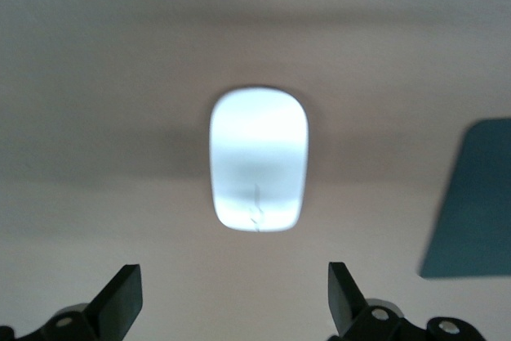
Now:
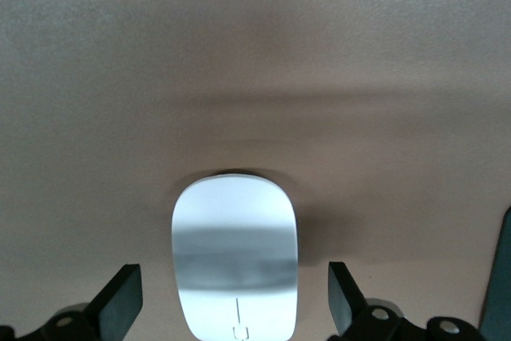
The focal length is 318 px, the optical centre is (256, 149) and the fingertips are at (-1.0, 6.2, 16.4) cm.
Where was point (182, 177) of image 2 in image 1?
[217, 91]
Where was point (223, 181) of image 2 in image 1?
[251, 94]
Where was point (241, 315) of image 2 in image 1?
[259, 204]
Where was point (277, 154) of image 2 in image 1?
[296, 74]
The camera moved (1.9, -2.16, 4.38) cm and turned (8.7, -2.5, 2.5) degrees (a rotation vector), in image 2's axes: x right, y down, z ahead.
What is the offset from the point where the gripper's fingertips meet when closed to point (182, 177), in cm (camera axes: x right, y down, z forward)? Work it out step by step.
Same point in image 1: (217, 91)
Lens distortion: small
With the camera's turn undone = (217, 91) rotated by (-8.7, 2.5, -2.5) degrees = (230, 141)
Shift in x = 230 - 182 = 48 px
Pixels from centre = 230 - 256 = -26 px
Depth = (focal length × move right - pixels from centre × move ahead) / shift = (318 × 1.9 - (-26) × 4.38) / 48 = (604.2 - (-113.88)) / 48 = 718.08 / 48 = 15.0 cm
Right of the camera = (x - centre x) × depth / focal length = (182 - 256) × 15.0 / 318 = -3.5 cm
Down from the camera = (y - centre y) × depth / focal length = (177 - 149) × 15.0 / 318 = 1.3 cm
From the fingertips = (right, down, depth) - fingertips = (-3.5, 1.3, 15.0) - (-1.0, 6.2, 16.4) = (-2.5, -4.9, -1.4) cm
Between the fingers? no
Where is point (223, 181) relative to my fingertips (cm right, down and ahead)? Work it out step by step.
Same point in image 1: (251, 94)
Lens distortion: small
With the camera's turn undone = (251, 94) rotated by (-8.7, 2.5, -2.5) degrees = (264, 143)
Shift in x = 264 - 223 = 41 px
Pixels from centre = 264 - 256 = 8 px
Depth = (focal length × move right - pixels from centre × move ahead) / shift = (318 × 1.9 - 8 × 4.38) / 41 = (604.2 - 35.04) / 41 = 569.16 / 41 = 13.9 cm
Right of the camera = (x - centre x) × depth / focal length = (223 - 256) × 13.9 / 318 = -1.4 cm
Down from the camera = (y - centre y) × depth / focal length = (181 - 149) × 13.9 / 318 = 1.4 cm
From the fingertips = (right, down, depth) - fingertips = (-1.4, 1.4, 13.9) - (-1.0, 6.2, 16.4) = (-0.4, -4.8, -2.5) cm
Between the fingers? no
